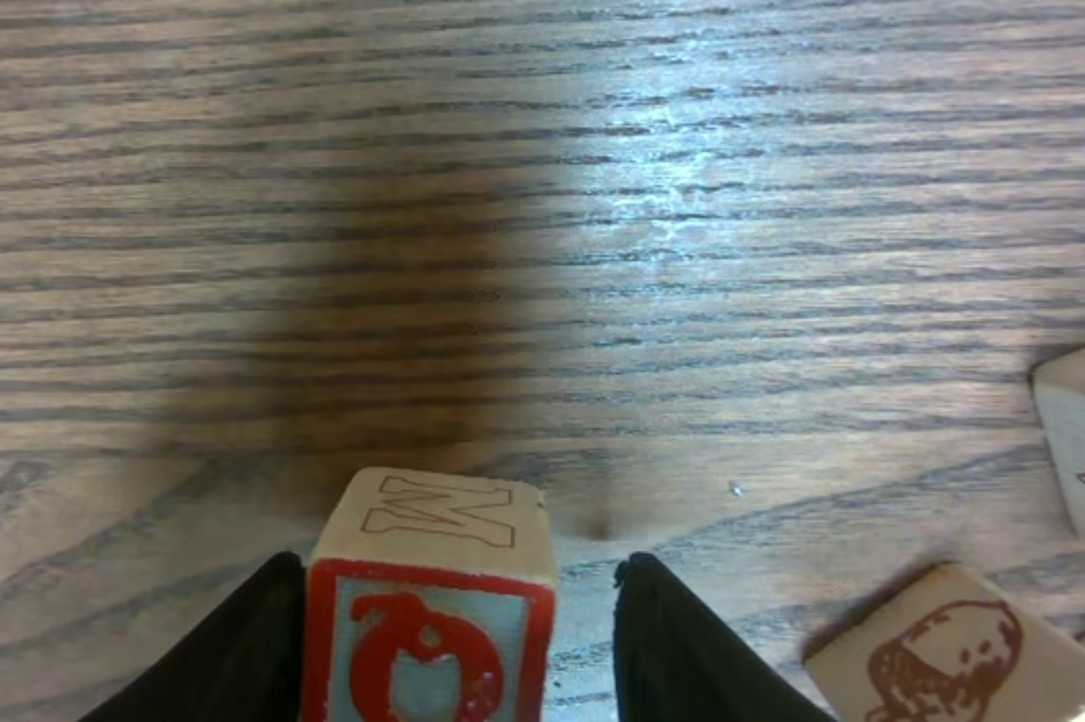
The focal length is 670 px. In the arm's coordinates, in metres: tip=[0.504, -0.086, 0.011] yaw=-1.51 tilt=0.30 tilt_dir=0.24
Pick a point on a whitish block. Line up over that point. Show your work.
Whitish block: pixel (1071, 381)
Where the gripper would land: (445, 590)
Gap right in the picture ≈ 0.087 m
Gap up in the picture ≈ 0.031 m
Picture right, in the arm's axes = (cos(yaw), sin(yaw)) = (cos(-1.51), sin(-1.51)) = (0.061, -0.998)
Picture up, in the arm's axes = (-sin(yaw), cos(yaw)) = (0.998, 0.061)
Move = gap right × picture right + gap up × picture up = 0.087 × (0.061, -0.998) + 0.031 × (0.998, 0.061) = (0.036, -0.085) m
New position = tip + move = (0.504, -0.086) + (0.036, -0.085) = (0.540, -0.171) m
Distance to move = √(0.036² + (-0.085)²) = 0.092 m
Lined up before moving (within 0.02 m)? 0.092 ≥ 0.02, so no
